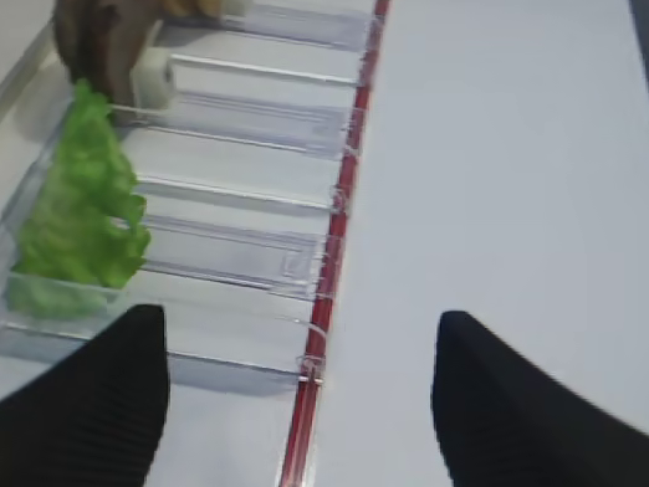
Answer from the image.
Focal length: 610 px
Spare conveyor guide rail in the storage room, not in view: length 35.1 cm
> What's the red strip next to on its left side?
It runs alongside the right ends of the clear plastic crossbars.
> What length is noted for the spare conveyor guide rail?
35.1 cm
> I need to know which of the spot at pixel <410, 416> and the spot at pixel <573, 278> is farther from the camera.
The spot at pixel <573, 278>
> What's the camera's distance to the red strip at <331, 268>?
34.0 cm
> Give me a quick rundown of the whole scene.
A wrist or gripper camera looks down on a pale surface, with two dark, blurry gripper fingers at the bottom corners. On the left is a clear plastic rack or tray with several crossbars, with a leafy green item and some brown and whitish items at its far left. A thin dark red strip runs along the rack's right side, and the right half of the view is mostly bare.
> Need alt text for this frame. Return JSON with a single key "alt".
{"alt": "Gripper camera view of a clear plastic rack with a leafy green item at left and a red strip running beside a bare pale surface"}
